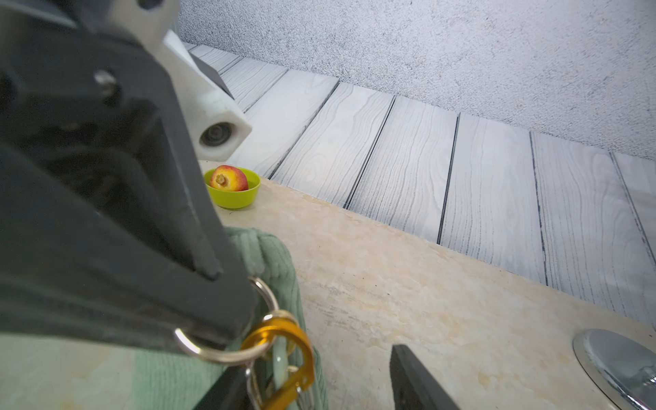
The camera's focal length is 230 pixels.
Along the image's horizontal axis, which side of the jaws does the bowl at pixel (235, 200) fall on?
left
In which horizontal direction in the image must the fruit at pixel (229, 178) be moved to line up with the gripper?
right
